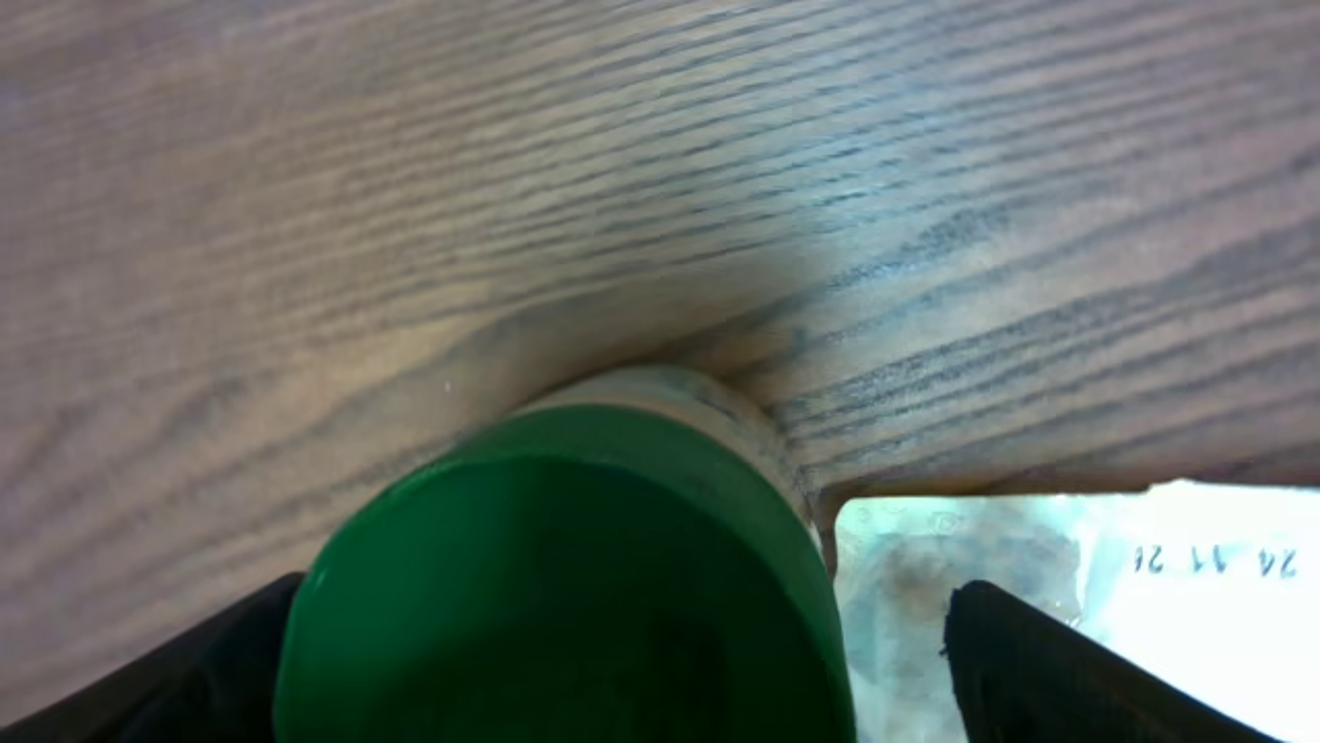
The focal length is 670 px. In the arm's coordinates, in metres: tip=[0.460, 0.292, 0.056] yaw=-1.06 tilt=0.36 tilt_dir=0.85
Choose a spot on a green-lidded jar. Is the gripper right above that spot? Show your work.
Green-lidded jar: pixel (570, 589)
Where the gripper would land: (652, 614)
Error right in the image ~ -0.005 m
Error up in the image ~ 0.013 m
Image right, in the arm's axes = (cos(yaw), sin(yaw)) = (cos(-1.06), sin(-1.06)) = (0.489, -0.872)
Image up, in the arm's axes = (-sin(yaw), cos(yaw)) = (0.872, 0.489)
Move = error right * image right + error up * image up = -0.005 * (0.489, -0.872) + 0.013 * (0.872, 0.489) = (0.009, 0.011) m
Goal = tip + move = (0.460, 0.292) + (0.009, 0.011) = (0.469, 0.303) m
Length of the move = sqrt(0.009**2 + 0.011**2) = 0.014 m
Lined up (within 0.02 m)? 0.014 < 0.02, so yes
